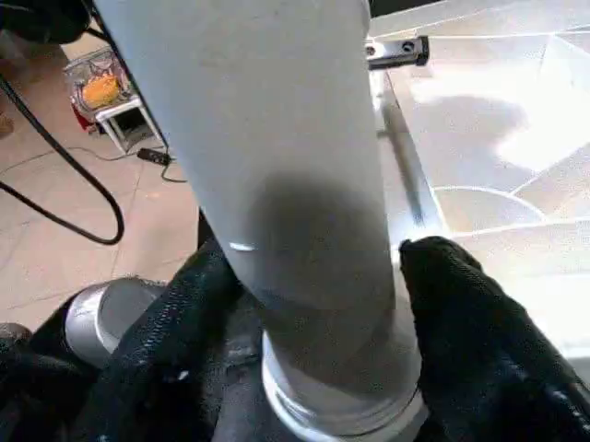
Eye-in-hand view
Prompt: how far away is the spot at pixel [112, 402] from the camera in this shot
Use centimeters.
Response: 5.7 centimeters

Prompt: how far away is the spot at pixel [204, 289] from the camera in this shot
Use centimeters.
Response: 7.8 centimeters

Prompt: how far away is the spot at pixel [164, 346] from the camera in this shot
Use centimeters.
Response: 6.4 centimeters

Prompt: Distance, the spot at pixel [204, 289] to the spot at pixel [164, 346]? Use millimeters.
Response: 16 millimeters

